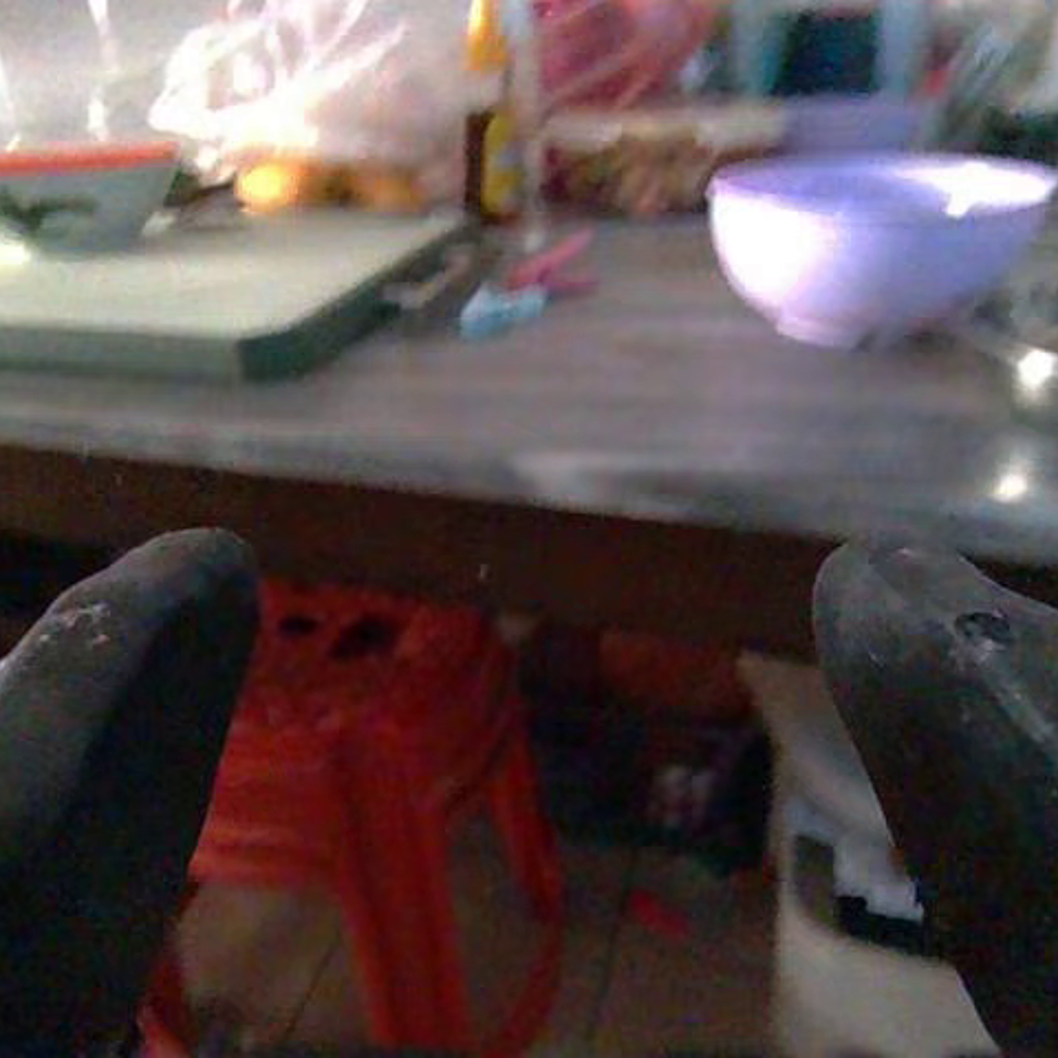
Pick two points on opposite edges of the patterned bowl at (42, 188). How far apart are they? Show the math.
Physical span ≈ 5.8 cm
Edge pixels: (42, 143), (44, 246)
Span in pixels = √((44 - 42)² + (246 - 143)²) = 103 px
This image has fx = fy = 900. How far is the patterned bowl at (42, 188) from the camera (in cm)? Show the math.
Distance from the camera = focal length · physical span / span in pixels = 900 · 5.8 / 103 = 50.7 cm
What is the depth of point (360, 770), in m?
0.568
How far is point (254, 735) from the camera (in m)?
0.565
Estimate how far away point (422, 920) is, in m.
0.593
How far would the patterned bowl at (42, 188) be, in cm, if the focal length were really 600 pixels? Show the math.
Distance from the camera = focal length · physical span / span in pixels = 600 · 5.8 / 103 = 33.8 cm
